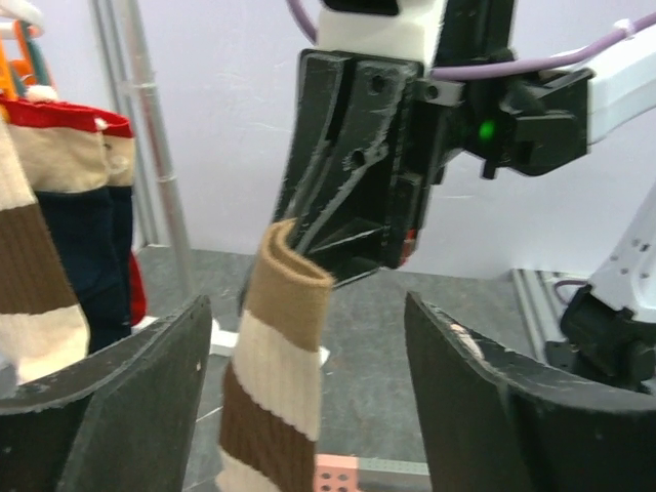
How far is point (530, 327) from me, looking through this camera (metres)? 0.669 m
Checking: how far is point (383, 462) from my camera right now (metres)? 0.377 m
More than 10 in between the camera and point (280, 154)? yep
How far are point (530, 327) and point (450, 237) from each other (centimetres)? 21.3 cm
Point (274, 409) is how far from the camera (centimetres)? 17.2 cm
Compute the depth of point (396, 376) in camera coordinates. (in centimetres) 57.9 cm
